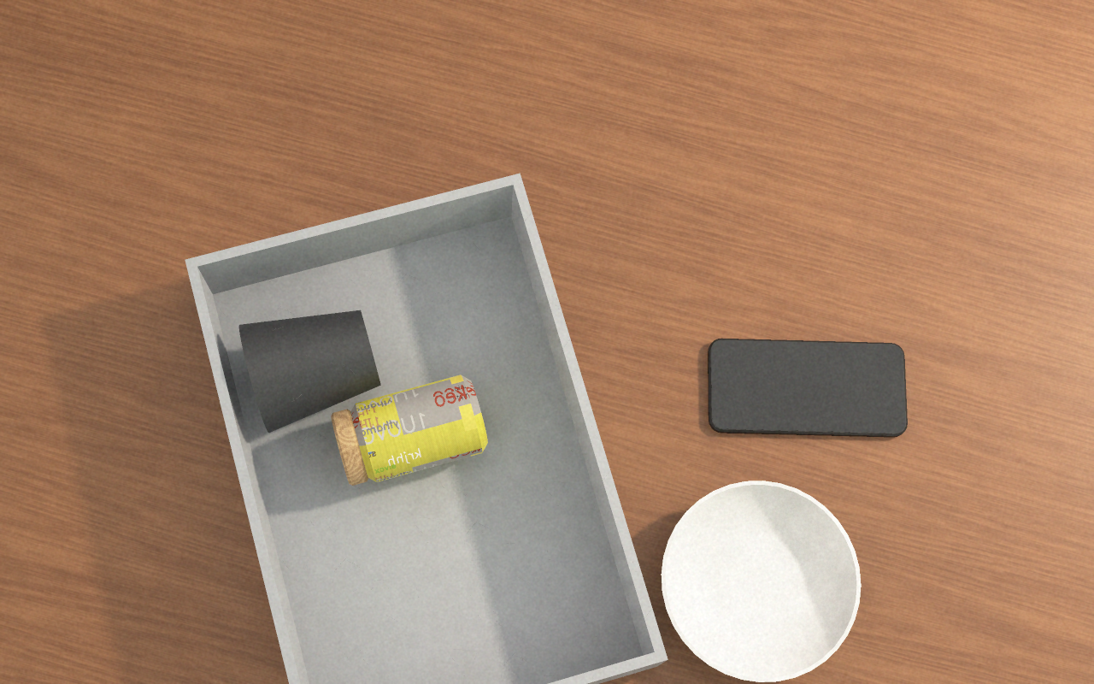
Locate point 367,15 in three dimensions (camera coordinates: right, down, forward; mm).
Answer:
(-149, -271, 1341)

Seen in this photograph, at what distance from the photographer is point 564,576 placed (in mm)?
1224

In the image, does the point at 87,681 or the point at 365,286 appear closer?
the point at 87,681

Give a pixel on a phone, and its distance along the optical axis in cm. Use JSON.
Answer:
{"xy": [807, 387], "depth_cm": 126.5}

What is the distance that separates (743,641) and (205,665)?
1.319ft

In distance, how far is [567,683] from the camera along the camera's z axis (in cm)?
113.2

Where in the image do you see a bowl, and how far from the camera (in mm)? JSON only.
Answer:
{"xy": [761, 581], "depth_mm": 1228}

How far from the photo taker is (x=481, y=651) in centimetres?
120.7

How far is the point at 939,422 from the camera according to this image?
127.0cm

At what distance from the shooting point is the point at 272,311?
1.268m

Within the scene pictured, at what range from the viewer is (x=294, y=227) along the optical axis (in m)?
1.291

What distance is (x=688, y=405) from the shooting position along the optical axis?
126.5 centimetres

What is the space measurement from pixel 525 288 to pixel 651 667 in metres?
0.312

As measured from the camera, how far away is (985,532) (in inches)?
49.17

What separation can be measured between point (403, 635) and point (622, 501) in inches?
7.69

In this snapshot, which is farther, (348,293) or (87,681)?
(348,293)

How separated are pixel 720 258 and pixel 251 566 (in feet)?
1.445

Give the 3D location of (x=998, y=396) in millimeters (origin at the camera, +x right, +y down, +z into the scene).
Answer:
(358, 43, 1278)
